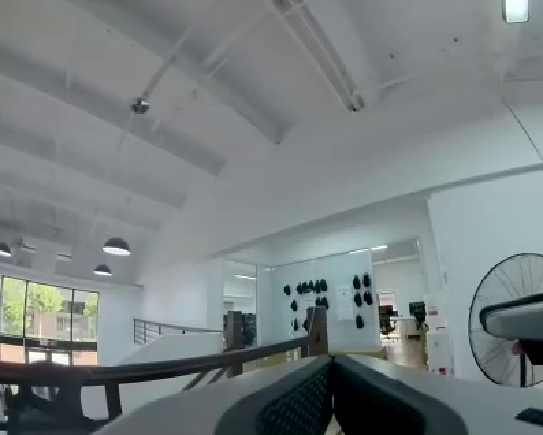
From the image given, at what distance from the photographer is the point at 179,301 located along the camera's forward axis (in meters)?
4.106

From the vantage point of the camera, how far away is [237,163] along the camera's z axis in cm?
355.2

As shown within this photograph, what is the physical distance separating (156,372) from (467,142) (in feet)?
8.408

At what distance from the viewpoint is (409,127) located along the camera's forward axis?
5.423 ft

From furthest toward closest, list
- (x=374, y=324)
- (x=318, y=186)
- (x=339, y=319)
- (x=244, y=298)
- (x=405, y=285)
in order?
(x=244, y=298)
(x=405, y=285)
(x=339, y=319)
(x=374, y=324)
(x=318, y=186)

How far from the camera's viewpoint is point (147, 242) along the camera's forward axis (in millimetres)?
5827

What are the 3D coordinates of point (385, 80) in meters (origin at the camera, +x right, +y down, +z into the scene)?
(1.095, -1.535, 1.843)

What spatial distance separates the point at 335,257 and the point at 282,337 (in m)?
2.109

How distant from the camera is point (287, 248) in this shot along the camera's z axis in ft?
15.336

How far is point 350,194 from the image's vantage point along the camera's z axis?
6.070 ft

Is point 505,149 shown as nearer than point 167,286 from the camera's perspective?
Yes

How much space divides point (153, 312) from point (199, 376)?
3798mm

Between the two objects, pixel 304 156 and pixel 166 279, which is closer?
pixel 304 156

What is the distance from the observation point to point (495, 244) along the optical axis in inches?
35.49

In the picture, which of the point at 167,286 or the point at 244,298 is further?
the point at 244,298

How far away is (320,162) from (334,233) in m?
2.098

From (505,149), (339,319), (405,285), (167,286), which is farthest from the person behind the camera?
(405,285)

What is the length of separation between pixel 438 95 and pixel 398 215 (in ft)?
7.165

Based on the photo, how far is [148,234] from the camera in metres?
5.357

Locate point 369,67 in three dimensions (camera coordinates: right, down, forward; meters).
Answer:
(0.867, -1.547, 1.737)

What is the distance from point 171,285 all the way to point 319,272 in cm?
330.7

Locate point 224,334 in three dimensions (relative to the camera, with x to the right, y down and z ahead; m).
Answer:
(-0.739, 1.632, 2.725)

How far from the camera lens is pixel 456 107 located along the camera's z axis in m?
1.379
